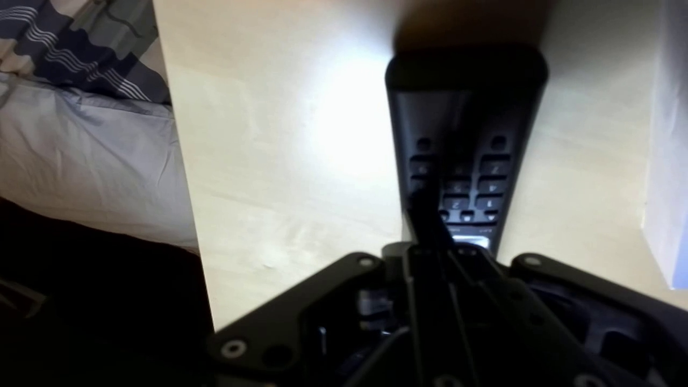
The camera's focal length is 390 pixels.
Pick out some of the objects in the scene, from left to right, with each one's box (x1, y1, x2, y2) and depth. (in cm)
white bed sheet: [0, 74, 198, 252]; 75.0 cm
blue striped blanket: [0, 0, 170, 104]; 62.3 cm
black cordless phone: [386, 45, 548, 256]; 13.0 cm

